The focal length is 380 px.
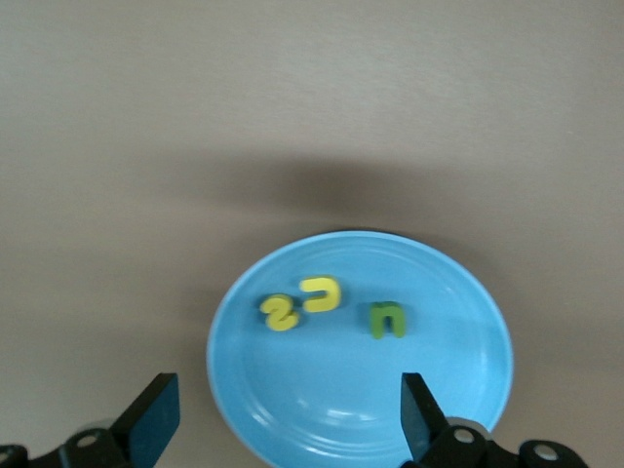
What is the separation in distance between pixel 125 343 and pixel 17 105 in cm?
17.6

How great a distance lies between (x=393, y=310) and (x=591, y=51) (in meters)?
0.185

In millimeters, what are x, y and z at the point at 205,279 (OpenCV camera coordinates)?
(-76, 29, 263)

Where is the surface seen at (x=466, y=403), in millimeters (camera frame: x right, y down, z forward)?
(103, 113, 256)

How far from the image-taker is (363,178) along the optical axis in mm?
236

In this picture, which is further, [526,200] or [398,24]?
[526,200]

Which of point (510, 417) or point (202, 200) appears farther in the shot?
point (510, 417)

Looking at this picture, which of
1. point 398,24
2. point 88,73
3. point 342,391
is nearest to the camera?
point 398,24

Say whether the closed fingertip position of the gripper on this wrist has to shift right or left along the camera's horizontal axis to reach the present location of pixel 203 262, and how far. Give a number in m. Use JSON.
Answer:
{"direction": "left", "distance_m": 0.066}

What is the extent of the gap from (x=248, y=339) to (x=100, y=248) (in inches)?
4.78

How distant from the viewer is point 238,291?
0.237m

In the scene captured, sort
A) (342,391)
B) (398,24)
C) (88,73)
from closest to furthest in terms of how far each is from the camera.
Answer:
1. (398,24)
2. (88,73)
3. (342,391)

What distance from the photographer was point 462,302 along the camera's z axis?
0.239 m

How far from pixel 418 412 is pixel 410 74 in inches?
7.08

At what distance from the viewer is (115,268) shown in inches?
10.47

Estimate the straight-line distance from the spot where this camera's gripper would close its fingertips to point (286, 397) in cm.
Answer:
12.1

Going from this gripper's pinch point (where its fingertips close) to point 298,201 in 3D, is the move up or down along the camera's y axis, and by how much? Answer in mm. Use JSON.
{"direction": "up", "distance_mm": 86}

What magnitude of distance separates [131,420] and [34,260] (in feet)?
0.708

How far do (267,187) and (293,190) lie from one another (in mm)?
17

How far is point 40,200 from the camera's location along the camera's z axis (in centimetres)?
25.6

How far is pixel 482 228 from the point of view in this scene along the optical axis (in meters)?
0.238

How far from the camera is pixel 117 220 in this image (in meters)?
0.256

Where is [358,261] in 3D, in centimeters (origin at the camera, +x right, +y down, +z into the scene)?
(2.8, 1.5, 24.2)

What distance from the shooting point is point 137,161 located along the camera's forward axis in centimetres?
24.4

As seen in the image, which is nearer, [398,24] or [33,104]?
[398,24]

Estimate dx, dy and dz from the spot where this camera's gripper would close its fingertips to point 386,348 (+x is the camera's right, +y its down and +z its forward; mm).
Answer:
(59, 13, 94)

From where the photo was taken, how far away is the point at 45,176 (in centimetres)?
25.1
